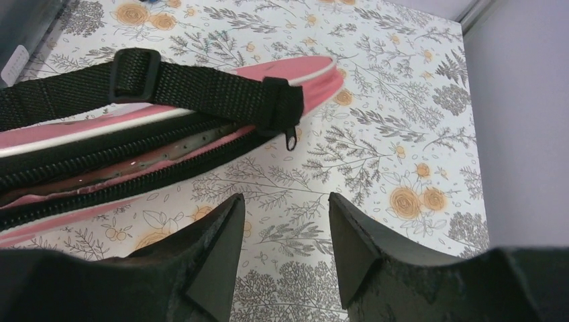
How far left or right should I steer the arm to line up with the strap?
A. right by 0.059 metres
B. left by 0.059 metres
B. left by 0.059 metres
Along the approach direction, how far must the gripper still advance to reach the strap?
0.018 metres.
